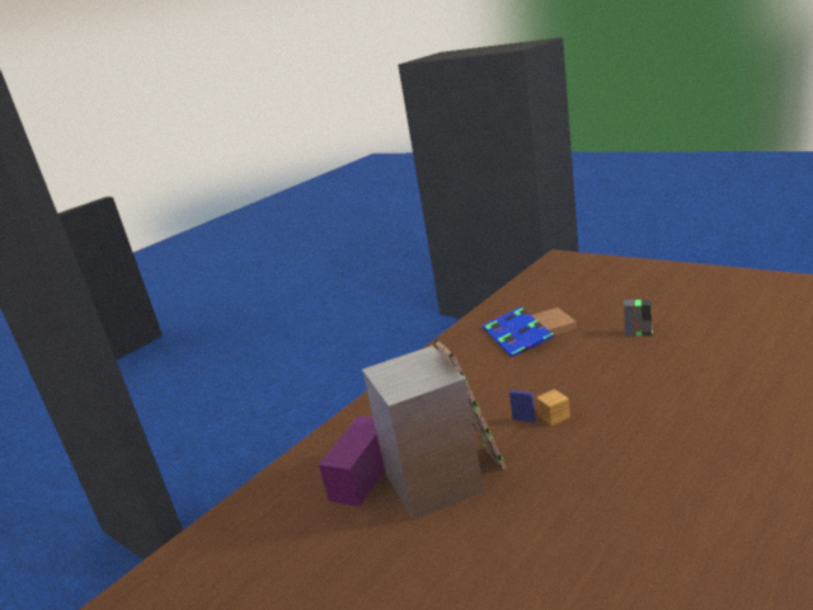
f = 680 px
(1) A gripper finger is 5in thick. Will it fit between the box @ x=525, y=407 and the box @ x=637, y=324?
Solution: yes
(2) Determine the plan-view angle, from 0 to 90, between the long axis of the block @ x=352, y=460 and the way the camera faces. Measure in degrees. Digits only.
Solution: 29
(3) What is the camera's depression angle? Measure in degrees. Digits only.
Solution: 24
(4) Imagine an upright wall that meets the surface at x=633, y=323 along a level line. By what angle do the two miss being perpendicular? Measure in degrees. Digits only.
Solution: 90
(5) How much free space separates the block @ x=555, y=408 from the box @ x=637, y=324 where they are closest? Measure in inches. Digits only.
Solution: 10
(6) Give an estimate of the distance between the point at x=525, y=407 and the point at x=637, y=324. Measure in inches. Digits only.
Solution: 12
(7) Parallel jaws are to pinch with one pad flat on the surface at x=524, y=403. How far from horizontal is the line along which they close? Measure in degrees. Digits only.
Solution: 0
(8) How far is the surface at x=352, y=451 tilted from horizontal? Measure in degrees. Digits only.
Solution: 1
